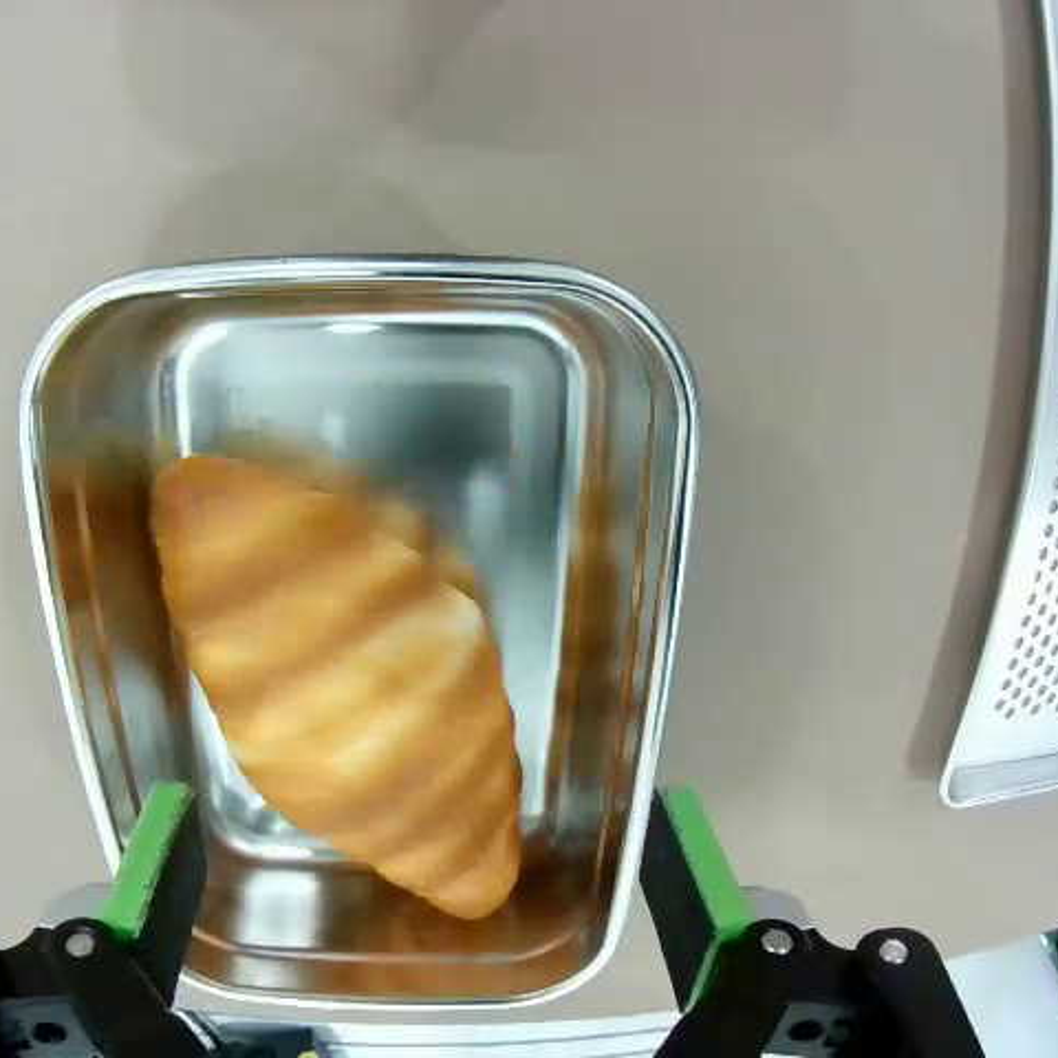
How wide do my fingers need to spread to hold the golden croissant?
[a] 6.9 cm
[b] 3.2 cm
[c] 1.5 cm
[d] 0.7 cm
a
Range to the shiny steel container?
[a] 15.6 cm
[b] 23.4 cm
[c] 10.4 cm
a
